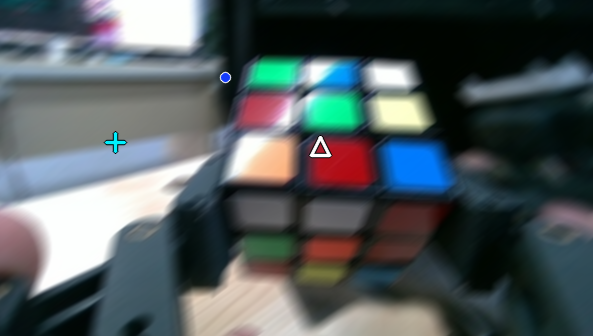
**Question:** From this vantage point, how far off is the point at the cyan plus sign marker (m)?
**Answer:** 1.567 m.

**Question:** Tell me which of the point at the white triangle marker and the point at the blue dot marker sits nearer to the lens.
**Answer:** The point at the white triangle marker.

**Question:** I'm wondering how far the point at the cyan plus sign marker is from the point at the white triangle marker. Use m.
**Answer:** 1.762 m.

